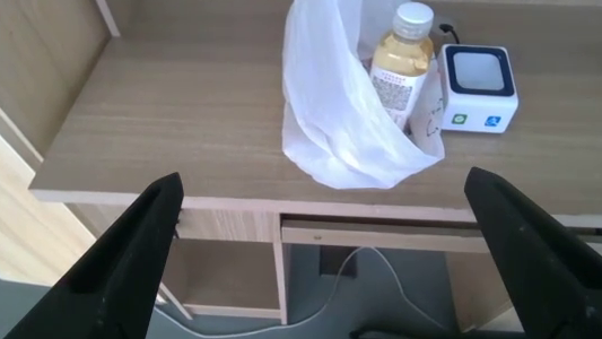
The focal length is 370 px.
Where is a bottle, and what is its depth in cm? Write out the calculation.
Location: (404, 51)
Opposite edges: (375, 53), (426, 72)
Span in pixels = sqrt((426 - 375)**2 + (72 - 53)**2) = 54 px
Actual span ~ 5.7 cm
Depth = focal length * actual span / span in pixels = 370 * 5.7 / 54 = 39.1 cm
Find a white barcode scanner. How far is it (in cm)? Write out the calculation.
Location: (474, 67)
Opposite edges: (478, 46), (478, 131)
Span in pixels = 131 - 46 = 85 px
Actual span ~ 11.7 cm
Depth = focal length * actual span / span in pixels = 370 * 11.7 / 85 = 50.9 cm
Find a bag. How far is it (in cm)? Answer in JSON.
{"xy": [347, 145], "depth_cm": 39.5}
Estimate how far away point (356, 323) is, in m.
1.033
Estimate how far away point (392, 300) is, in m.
1.070
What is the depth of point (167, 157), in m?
0.481
